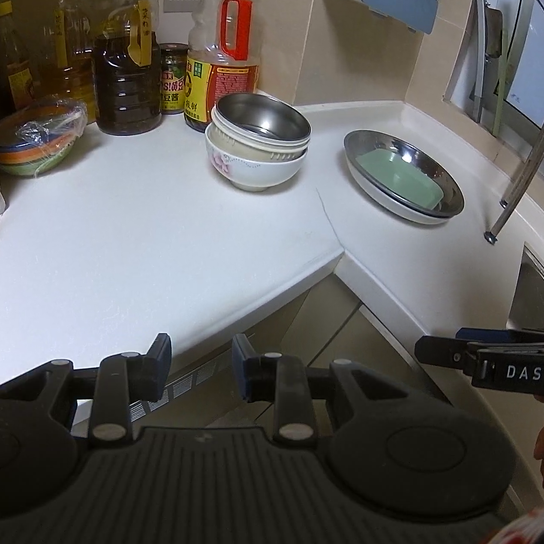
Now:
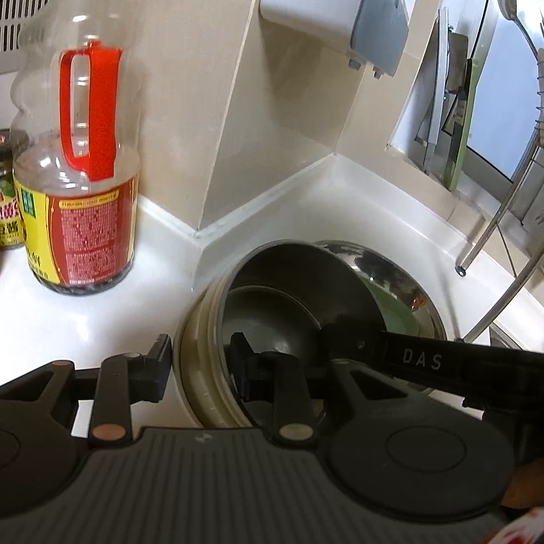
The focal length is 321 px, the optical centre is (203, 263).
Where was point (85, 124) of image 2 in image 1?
[234, 34]
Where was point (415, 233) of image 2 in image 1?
[466, 170]
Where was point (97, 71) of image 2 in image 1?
[241, 9]
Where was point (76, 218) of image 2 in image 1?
[225, 79]
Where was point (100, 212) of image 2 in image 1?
[237, 78]
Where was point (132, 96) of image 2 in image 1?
[255, 32]
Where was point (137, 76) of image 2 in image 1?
[258, 21]
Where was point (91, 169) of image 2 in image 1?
[235, 54]
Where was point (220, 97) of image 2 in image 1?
[303, 30]
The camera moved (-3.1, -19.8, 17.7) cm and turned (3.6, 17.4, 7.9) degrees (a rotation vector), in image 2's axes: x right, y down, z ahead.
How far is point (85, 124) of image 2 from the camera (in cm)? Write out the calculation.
In image 1: (234, 34)
Lens distortion: too large to triangulate
Estimated depth: about 19.6 cm
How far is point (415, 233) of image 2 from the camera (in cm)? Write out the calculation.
In image 1: (466, 170)
Lens distortion: too large to triangulate
Estimated depth: about 56.8 cm
